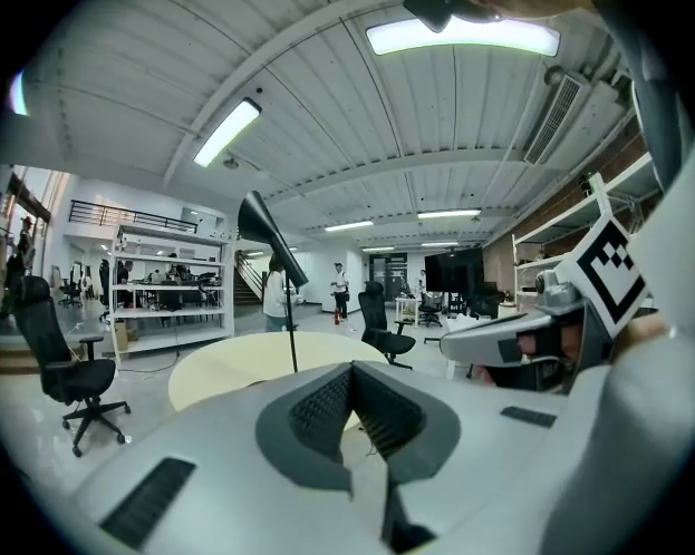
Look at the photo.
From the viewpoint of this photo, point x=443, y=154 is one hundred eighty-one centimetres away.
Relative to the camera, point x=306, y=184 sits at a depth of two hundred seventy-nine centimetres.
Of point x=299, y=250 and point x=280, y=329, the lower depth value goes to point x=280, y=329.
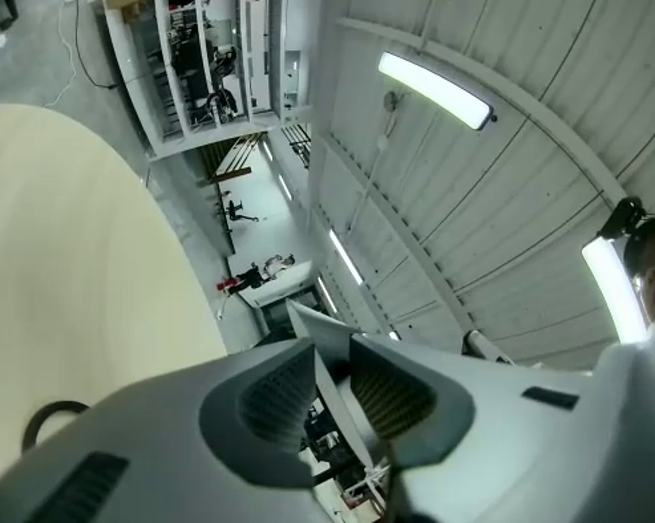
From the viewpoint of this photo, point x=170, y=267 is sixty-four centimetres away.
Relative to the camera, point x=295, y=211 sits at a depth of four hundred sixty-one centimetres.
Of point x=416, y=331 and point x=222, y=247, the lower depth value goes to point x=416, y=331.
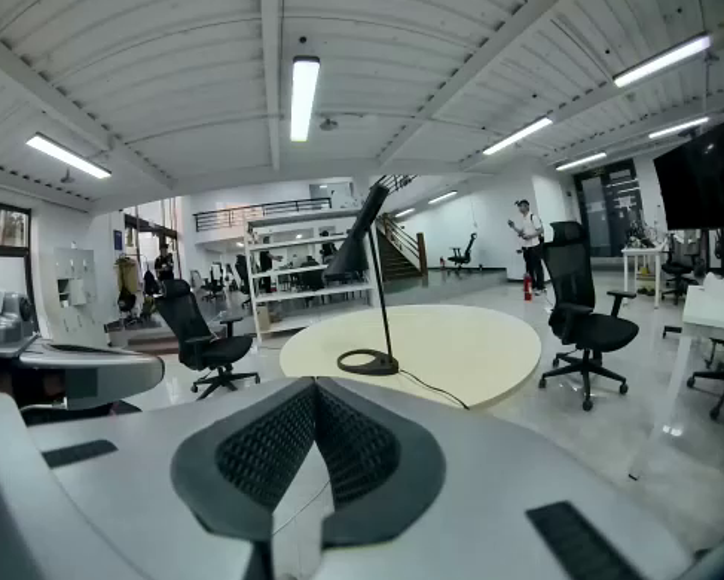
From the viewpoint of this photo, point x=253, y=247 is three hundred six centimetres away.
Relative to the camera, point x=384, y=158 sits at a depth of three hundred seventy-three centimetres.
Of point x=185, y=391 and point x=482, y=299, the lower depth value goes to point x=185, y=391.
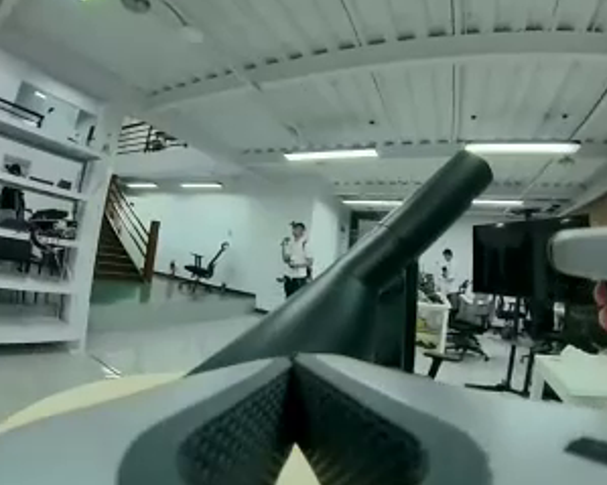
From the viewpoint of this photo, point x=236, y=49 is two hundred forty-two centimetres away.
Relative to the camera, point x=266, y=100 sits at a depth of three hundred thirty centimetres.
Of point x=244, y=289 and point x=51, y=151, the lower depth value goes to point x=51, y=151.
